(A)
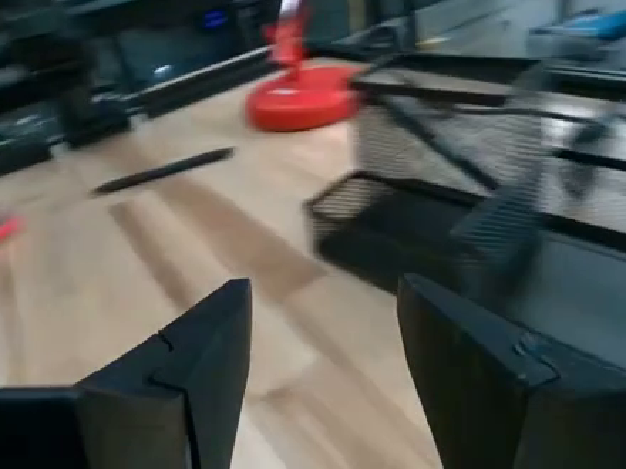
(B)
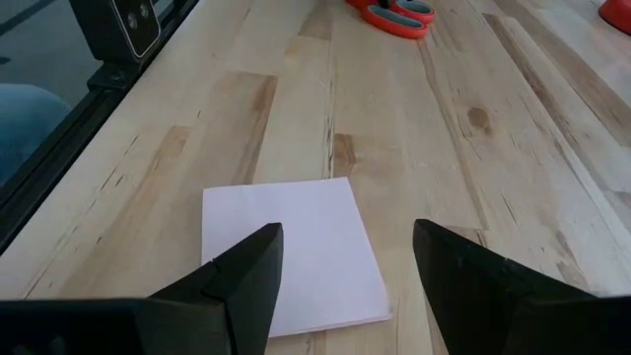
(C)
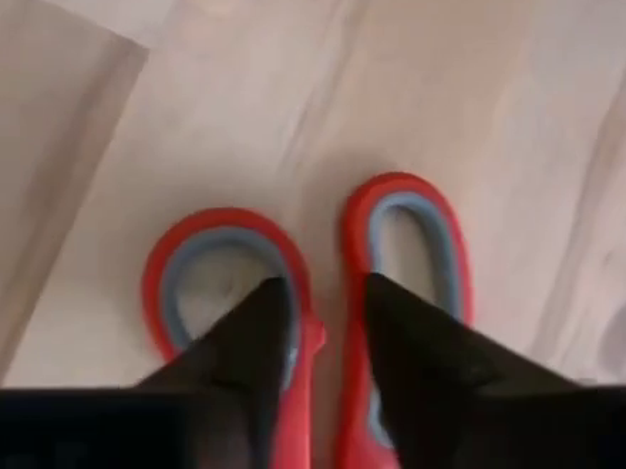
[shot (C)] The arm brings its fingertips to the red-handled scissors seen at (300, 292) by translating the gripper 0.8 cm left, 0.8 cm up and 1.3 cm back.
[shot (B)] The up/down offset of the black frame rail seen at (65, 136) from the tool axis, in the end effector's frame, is 1.5 cm up.
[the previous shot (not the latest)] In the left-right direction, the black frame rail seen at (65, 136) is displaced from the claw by 15.3 cm left.
